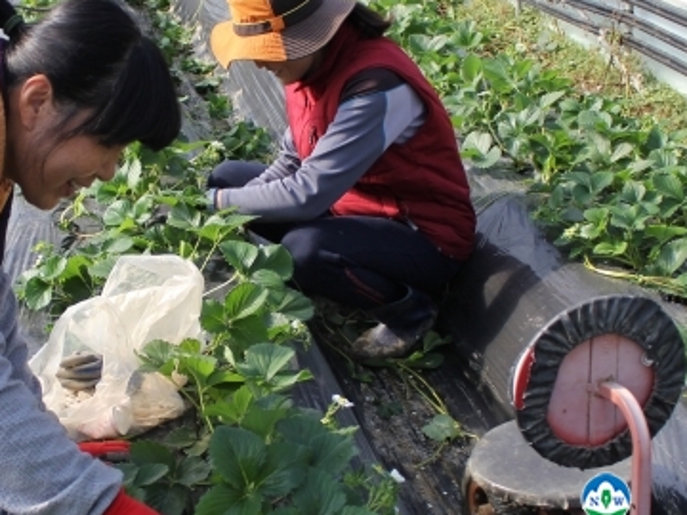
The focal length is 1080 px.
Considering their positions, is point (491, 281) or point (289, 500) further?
point (491, 281)

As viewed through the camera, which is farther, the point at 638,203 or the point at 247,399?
the point at 638,203

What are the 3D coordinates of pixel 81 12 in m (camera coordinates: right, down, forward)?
(-0.37, -0.34, 1.47)

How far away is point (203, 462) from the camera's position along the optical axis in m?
1.92

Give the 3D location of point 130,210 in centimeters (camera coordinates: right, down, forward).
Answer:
(-57, -13, 285)

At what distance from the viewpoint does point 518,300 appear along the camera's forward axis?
9.57ft

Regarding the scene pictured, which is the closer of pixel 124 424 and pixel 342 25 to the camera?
pixel 124 424

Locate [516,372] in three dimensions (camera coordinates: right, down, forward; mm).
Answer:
(228, 155, 1481)

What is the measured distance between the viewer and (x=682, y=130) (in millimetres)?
4061

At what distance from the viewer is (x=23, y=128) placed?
1497 mm

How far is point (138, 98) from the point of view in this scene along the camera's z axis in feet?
4.92

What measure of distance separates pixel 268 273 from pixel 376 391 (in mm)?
728

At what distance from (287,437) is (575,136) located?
1994mm

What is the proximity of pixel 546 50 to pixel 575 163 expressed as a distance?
1.77 metres

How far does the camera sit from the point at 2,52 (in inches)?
59.5

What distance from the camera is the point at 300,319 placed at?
253cm

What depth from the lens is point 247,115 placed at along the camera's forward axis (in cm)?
478

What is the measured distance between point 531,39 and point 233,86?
1.38m

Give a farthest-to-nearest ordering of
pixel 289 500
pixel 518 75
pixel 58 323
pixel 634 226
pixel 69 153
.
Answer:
1. pixel 518 75
2. pixel 634 226
3. pixel 58 323
4. pixel 289 500
5. pixel 69 153

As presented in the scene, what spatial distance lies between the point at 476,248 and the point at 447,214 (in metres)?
0.17

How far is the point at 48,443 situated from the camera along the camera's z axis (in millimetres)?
1441

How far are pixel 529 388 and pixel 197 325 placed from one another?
1089 millimetres

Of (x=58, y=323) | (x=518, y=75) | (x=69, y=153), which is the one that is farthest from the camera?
(x=518, y=75)
